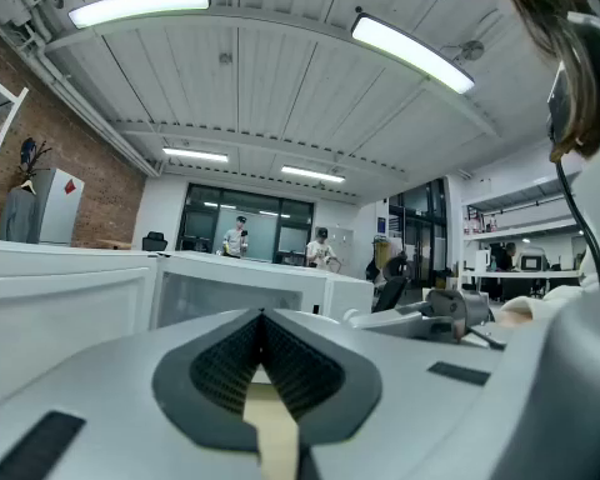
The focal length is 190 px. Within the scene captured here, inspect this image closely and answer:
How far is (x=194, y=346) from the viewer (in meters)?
0.061

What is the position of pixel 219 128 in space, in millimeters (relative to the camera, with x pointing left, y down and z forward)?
(1199, -1739, 2434)

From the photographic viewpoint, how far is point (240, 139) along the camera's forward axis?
2.629 metres

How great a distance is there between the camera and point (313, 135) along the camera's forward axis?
2719mm

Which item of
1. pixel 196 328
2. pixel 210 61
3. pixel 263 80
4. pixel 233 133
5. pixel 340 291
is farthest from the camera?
pixel 233 133

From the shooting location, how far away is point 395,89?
5.600 ft

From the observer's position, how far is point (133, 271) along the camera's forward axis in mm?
208

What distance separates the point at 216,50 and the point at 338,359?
7.537 ft

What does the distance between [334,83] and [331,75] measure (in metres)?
0.107

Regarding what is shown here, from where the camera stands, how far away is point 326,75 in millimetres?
1615

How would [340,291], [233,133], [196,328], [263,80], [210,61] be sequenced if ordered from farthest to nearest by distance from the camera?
[233,133] → [263,80] → [210,61] → [340,291] → [196,328]

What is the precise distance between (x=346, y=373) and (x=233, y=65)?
236.2 cm

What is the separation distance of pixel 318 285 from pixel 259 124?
9.156 feet

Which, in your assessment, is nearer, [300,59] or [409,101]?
[300,59]

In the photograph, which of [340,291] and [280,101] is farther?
[280,101]

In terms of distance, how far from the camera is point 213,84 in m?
1.600

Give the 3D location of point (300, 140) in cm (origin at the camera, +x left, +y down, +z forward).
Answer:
(-5.3, -161.8, 286.1)

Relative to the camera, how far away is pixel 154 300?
0.924 ft

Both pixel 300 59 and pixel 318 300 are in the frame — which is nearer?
pixel 318 300

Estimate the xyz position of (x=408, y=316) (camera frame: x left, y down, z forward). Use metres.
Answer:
(-0.100, 0.071, 0.165)

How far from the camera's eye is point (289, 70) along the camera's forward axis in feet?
5.050

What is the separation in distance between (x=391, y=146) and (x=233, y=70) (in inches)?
102.25

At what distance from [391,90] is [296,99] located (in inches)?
44.46
